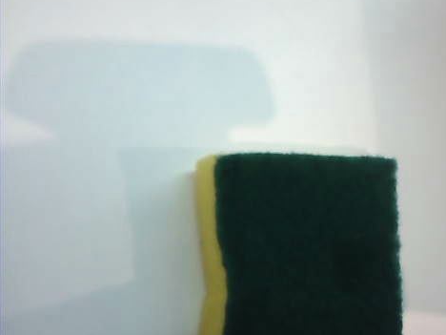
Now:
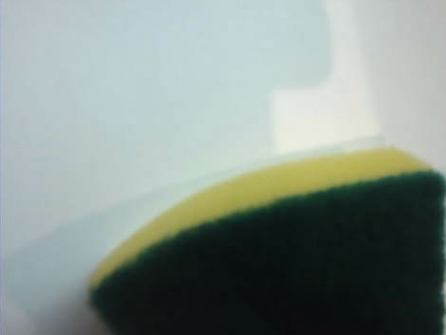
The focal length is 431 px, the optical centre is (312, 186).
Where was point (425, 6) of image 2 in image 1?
[411, 150]
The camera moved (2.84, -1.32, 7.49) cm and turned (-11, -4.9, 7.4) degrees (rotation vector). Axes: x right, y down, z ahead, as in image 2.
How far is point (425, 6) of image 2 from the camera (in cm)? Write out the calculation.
Match in image 1: (411, 150)
Lens distortion: small
Without the rotation = (411, 150) rotated by (11, 4.9, -7.4) degrees = (444, 47)
Shift in y = 47 − 6 = 41 px
Pixels from centre = 47 − 186 = -139 px
Depth = (focal length × move down − pixels from centre × move ahead) / shift = (431 × (-1.32) − (-139) × 7.49) / 41 = (-568.92 − (-1041.11)) / 41 = 472.19 / 41 = 11.5 cm
